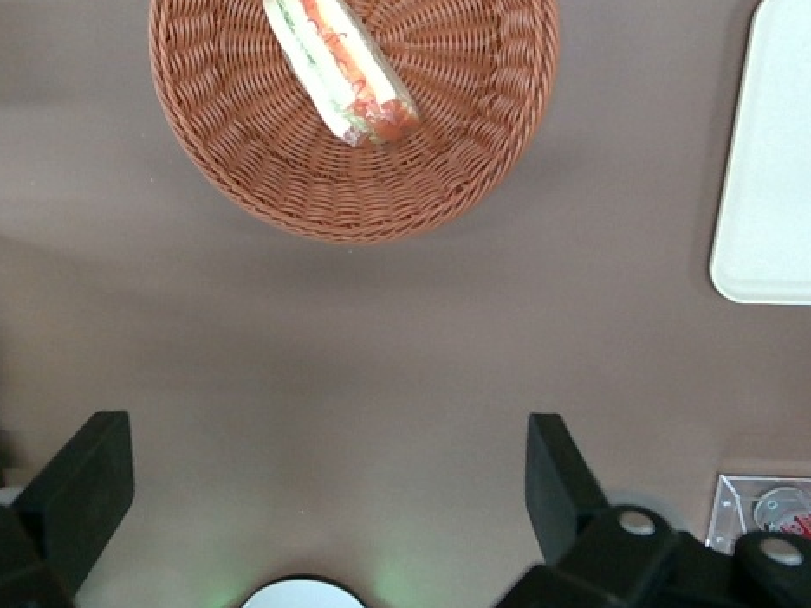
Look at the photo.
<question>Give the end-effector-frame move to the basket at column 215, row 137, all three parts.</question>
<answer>0.117 m to the left, then 0.046 m up, then 0.372 m forward.</answer>
